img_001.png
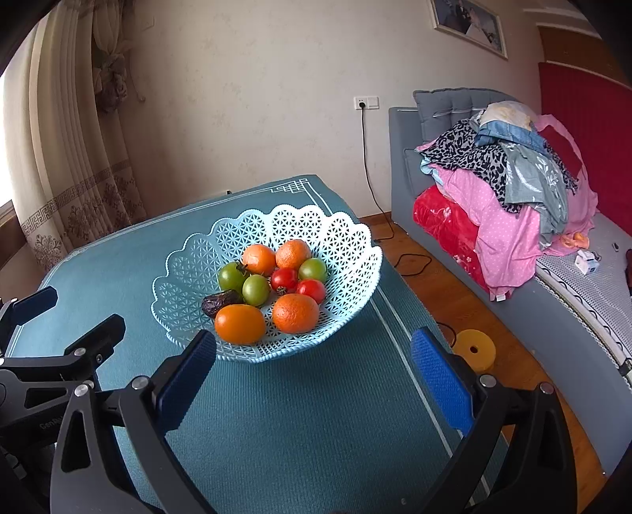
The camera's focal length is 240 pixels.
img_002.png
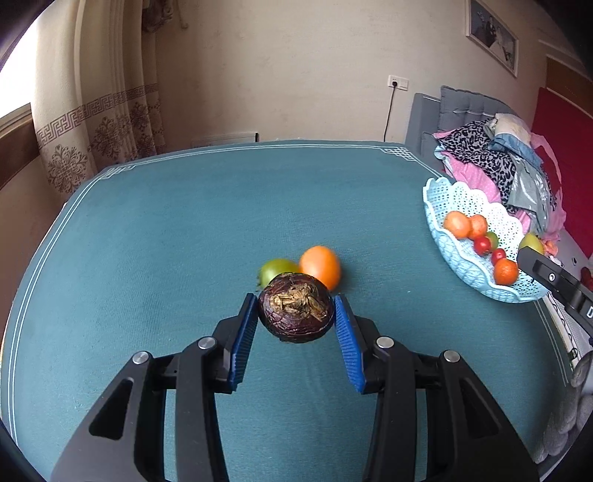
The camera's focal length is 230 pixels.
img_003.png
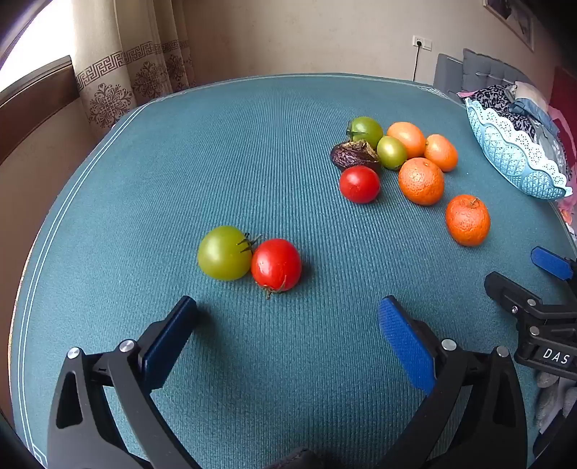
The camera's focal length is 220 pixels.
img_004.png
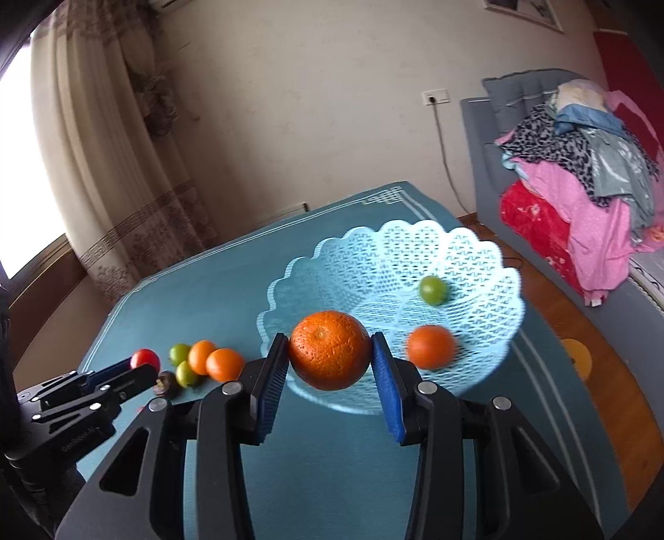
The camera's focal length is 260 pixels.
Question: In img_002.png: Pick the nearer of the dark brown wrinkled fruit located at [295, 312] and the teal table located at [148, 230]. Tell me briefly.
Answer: The dark brown wrinkled fruit, it seems.

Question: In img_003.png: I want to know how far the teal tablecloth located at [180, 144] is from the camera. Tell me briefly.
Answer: Around 21.6 centimetres.

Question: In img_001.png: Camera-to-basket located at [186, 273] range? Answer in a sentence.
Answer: It's about 24.0 centimetres away.

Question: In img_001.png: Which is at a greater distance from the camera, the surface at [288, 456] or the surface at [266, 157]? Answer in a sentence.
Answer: I'd go with the surface at [266, 157].

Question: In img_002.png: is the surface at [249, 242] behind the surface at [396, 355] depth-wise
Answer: yes

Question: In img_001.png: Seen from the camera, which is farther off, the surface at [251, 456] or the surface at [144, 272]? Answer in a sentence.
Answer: It's the surface at [144, 272].

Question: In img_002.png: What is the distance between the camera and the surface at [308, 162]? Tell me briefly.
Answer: Roughly 39.6 centimetres.

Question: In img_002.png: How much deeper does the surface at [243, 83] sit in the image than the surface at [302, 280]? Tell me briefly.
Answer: Just about 94.9 centimetres.

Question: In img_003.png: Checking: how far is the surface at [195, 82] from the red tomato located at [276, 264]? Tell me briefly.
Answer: Close to 149.7 centimetres.

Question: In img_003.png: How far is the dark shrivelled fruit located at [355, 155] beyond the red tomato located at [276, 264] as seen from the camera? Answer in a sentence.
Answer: Depth difference is 4.9 centimetres.

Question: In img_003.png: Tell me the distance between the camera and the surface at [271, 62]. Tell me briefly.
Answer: Looks like 105.7 centimetres.

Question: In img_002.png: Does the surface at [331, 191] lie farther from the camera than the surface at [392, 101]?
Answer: no

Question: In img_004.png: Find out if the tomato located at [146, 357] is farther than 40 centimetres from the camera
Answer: no

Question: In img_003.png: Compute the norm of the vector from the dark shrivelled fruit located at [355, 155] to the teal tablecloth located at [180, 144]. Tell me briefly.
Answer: 18.7 centimetres or so.

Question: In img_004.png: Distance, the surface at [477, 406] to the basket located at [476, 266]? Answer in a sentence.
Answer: I'd say 17.8 centimetres.

